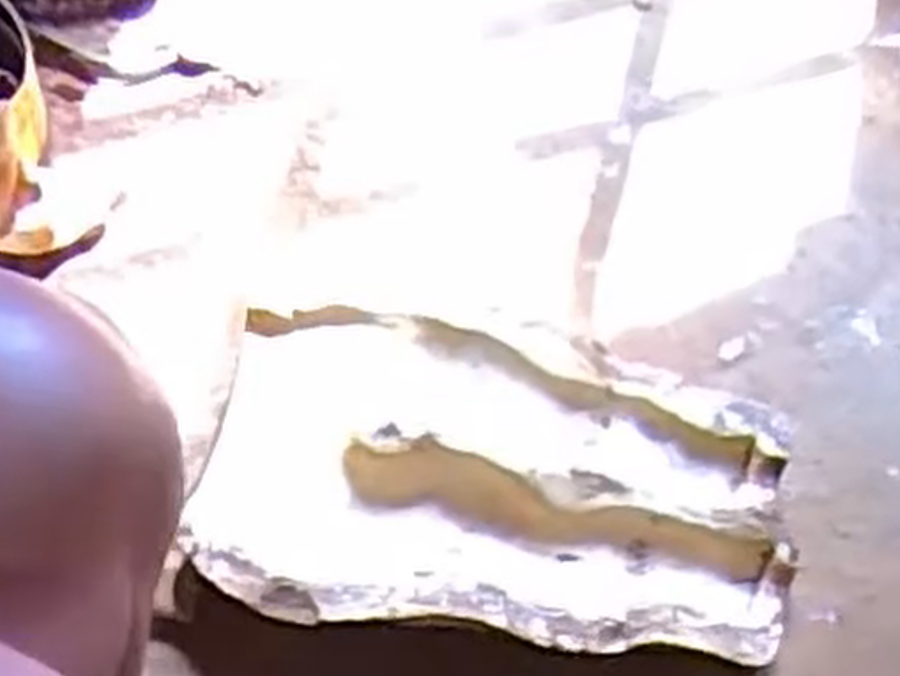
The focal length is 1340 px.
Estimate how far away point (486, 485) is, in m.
0.781
